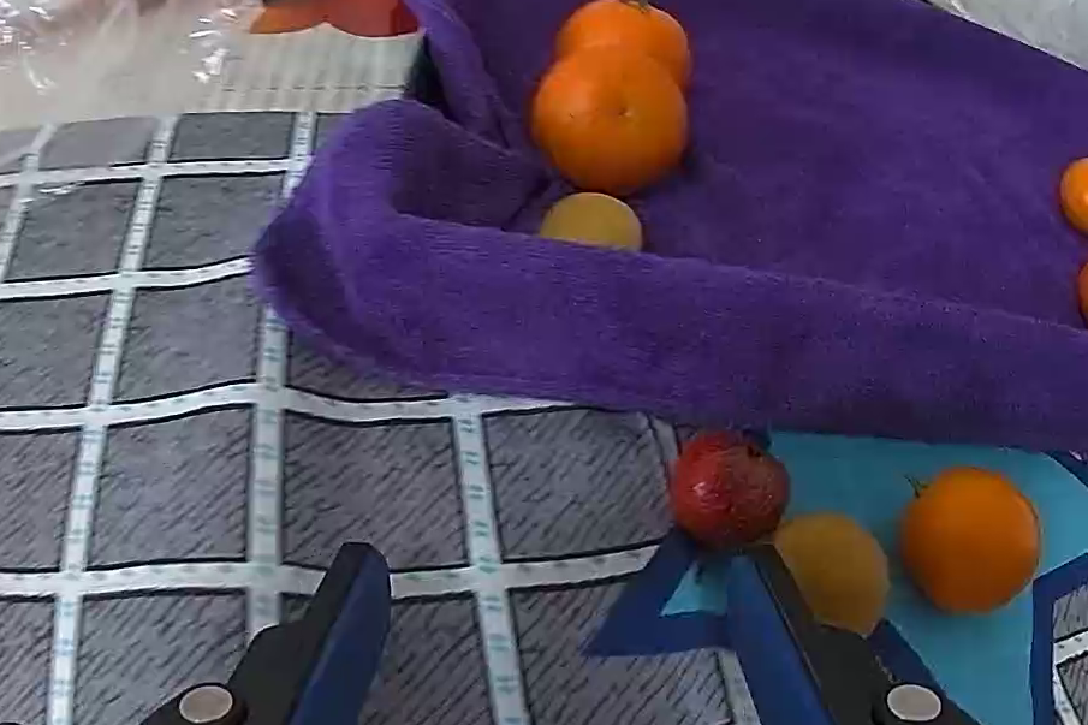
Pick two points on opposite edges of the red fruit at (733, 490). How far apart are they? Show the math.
Actual span ≈ 2.3 cm
Endpoints: (669, 490), (788, 490)
Span in pixels = 788 - 669 = 119 px
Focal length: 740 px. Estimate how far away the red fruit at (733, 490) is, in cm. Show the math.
Distance = focal length * actual span / span in pixels = 740 * 2.3 / 119 = 14.3 cm
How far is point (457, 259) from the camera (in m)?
0.14
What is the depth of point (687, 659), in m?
0.13
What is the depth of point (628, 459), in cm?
15.2
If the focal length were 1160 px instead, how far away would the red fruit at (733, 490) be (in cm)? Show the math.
Distance = focal length * actual span / span in pixels = 1160 * 2.3 / 119 = 22.4 cm
